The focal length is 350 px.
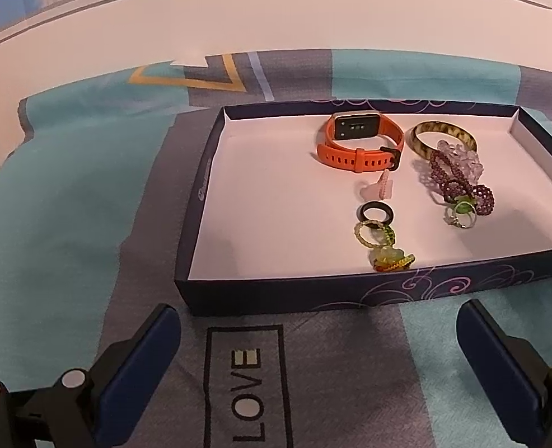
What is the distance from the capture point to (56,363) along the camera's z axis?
15.8 cm

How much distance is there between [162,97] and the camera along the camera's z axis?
0.381m

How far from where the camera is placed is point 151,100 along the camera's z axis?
0.382m

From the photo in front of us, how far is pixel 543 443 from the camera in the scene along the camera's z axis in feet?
0.135

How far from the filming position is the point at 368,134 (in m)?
0.286

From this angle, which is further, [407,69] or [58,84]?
[58,84]

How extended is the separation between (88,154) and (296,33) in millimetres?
264

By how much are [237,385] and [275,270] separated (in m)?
0.070

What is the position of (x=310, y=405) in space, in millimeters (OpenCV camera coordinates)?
(14, 83, 141)

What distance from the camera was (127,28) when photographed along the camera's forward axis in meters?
0.339

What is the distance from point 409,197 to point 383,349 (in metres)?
0.118

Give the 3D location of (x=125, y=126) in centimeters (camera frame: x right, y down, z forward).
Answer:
(-17.4, -10.7, 35.4)

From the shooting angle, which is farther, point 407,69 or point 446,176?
point 407,69

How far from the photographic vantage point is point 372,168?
25.0cm

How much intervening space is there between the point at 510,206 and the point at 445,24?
0.251 metres

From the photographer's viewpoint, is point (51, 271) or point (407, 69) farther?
point (407, 69)

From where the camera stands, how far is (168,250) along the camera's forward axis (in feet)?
0.702

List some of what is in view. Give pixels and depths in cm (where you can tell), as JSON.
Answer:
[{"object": "orange watch", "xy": [358, 147]}, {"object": "tortoiseshell bangle", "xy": [444, 139]}, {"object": "green-stone ring", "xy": [462, 213]}, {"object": "shallow dark-blue tray", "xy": [371, 295], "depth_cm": 16.4}, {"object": "black ring", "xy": [375, 215]}, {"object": "pink ring", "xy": [379, 187]}]
